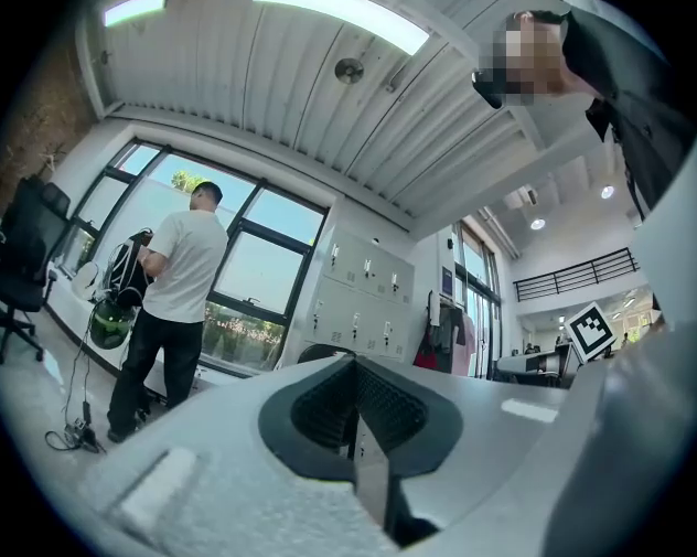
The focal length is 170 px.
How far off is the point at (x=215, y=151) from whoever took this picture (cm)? Roughly 142 cm.
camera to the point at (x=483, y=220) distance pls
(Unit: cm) It's roughly 424 cm from the lens.
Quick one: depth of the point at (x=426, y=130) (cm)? Close to 120 cm.
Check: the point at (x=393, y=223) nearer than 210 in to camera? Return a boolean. True
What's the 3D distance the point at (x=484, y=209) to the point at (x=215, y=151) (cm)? Somewhere around 620 cm.
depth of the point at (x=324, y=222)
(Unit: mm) 2084 mm.
